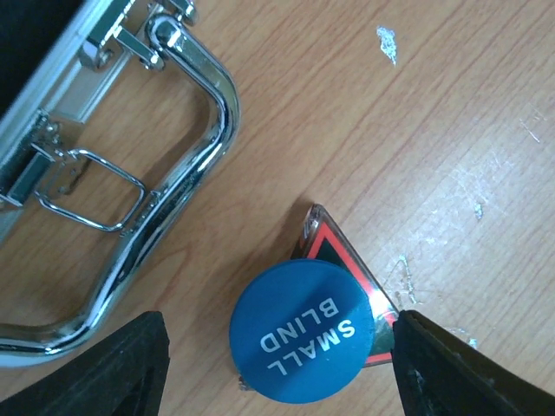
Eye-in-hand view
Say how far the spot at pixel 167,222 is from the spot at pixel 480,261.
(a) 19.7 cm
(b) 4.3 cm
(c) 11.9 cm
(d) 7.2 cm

c

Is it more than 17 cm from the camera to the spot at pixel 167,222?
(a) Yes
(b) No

b

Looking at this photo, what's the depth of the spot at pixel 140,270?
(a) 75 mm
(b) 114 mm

b

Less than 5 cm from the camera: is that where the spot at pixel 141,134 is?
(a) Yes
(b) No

b

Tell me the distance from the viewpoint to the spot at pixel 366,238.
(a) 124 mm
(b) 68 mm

a

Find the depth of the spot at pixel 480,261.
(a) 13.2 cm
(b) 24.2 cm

a

